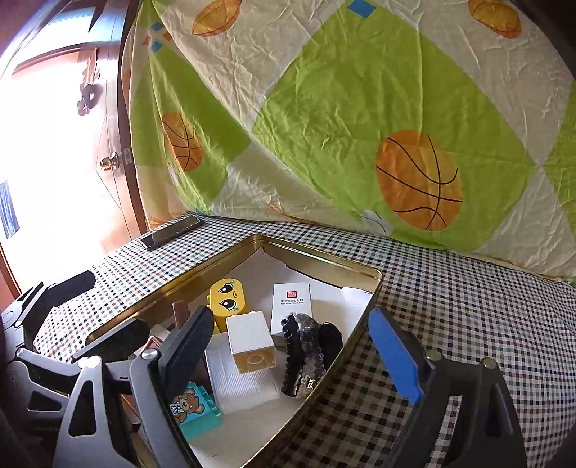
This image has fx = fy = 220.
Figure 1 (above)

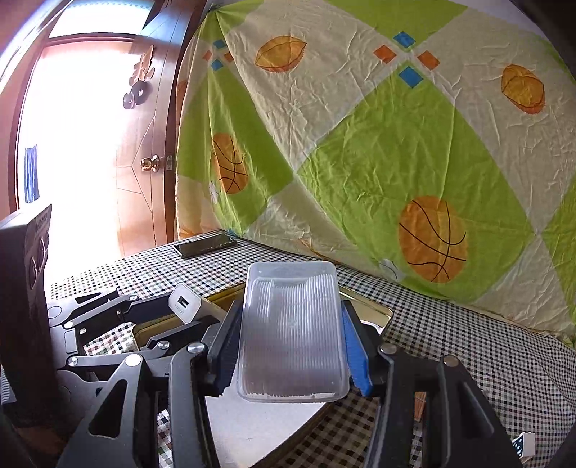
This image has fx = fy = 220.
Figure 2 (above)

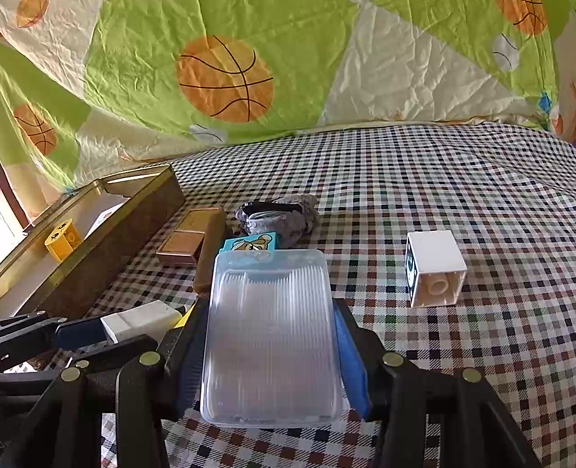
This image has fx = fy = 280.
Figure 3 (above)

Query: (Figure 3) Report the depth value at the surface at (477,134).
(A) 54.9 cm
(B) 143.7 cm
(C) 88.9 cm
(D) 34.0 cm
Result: D
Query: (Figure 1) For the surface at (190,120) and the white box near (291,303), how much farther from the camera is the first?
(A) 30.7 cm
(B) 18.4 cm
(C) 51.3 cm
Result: B
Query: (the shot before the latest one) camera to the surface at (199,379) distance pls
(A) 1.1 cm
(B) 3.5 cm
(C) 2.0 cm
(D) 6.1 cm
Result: D
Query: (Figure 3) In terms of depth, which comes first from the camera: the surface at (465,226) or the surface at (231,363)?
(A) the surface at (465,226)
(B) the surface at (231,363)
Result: B
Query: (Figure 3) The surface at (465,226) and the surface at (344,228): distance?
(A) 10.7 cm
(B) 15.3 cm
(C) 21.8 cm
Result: A
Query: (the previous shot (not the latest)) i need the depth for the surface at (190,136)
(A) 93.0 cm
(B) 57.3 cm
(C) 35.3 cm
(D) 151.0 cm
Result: B
